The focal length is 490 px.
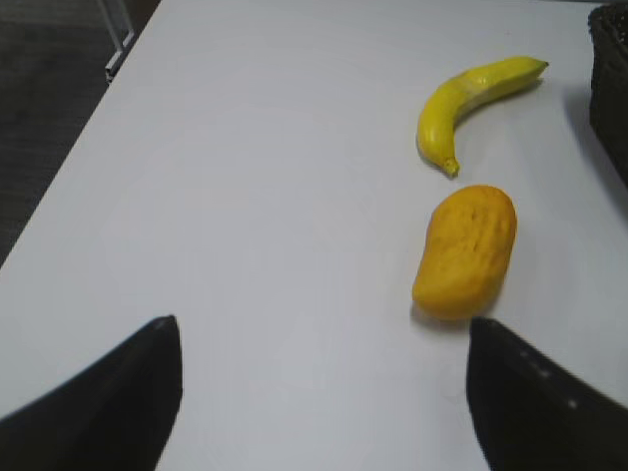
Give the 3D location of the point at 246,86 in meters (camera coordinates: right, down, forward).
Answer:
(-0.079, -0.175, 0.570)

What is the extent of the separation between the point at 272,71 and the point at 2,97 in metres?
1.604

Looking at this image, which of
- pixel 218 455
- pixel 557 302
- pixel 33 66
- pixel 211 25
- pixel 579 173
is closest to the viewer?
pixel 218 455

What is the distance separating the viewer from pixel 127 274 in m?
0.413

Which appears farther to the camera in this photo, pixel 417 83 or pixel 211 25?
pixel 211 25

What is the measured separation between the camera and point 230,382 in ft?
1.145

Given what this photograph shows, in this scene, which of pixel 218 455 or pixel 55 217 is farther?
pixel 55 217

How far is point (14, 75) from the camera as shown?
183.6cm

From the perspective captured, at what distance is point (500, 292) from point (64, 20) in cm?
228.1

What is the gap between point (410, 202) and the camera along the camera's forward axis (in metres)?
0.443

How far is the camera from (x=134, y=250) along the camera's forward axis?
0.429 metres

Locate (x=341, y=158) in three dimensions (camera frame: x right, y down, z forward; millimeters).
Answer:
(28, -77, 484)

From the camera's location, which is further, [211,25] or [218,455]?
[211,25]

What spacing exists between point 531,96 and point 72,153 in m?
0.489

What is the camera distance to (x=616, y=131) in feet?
1.396

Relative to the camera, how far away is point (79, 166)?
0.502m

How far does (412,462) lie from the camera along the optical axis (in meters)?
0.310

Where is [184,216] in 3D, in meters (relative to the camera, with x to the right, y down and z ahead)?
(-0.119, -0.018, 0.450)

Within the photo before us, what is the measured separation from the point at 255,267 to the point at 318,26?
387 mm

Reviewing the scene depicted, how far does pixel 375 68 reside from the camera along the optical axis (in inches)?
22.65

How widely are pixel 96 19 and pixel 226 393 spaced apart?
2.168 m

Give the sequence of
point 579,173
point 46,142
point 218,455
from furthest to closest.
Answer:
point 46,142
point 579,173
point 218,455

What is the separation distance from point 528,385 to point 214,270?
1.125 feet
